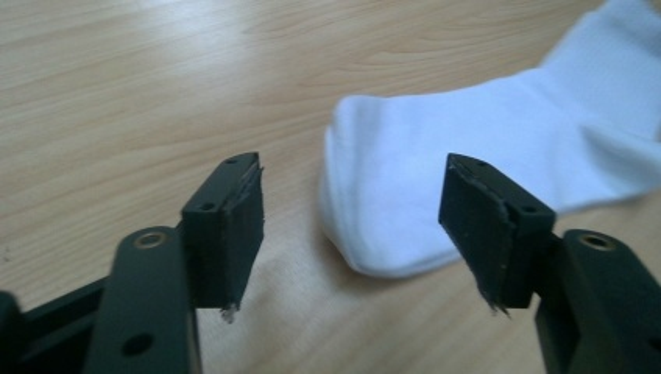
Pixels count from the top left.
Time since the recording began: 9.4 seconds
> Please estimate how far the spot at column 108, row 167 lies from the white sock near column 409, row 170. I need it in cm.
~14 centimeters
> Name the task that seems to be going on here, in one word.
Grasping
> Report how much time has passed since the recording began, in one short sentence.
9.4 seconds have passed since the recording began.
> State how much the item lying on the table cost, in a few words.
Can't tell from the photo
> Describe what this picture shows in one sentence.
A black two-fingered gripper is open above a light wood-grain surface, with a white sock-like piece of fabric lying between and beyond its fingers.
